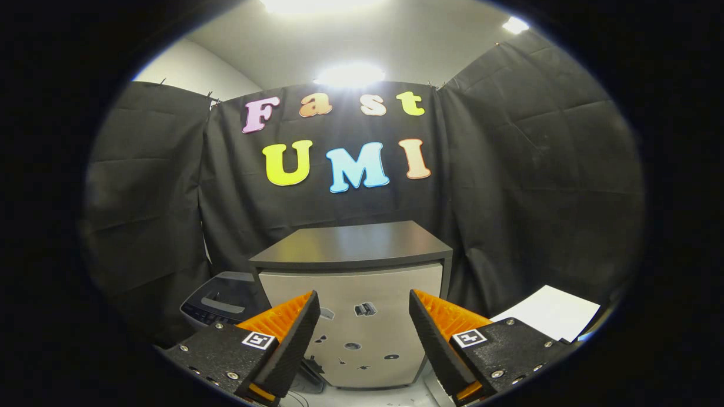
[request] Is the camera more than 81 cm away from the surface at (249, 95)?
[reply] Yep.
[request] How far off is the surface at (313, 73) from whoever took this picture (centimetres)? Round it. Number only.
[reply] 194
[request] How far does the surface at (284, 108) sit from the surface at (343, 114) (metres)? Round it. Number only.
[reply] 0.43
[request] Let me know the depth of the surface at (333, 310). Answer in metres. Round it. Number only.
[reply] 0.30
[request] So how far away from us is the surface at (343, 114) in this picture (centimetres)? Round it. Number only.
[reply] 116
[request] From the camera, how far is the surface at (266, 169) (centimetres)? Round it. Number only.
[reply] 108
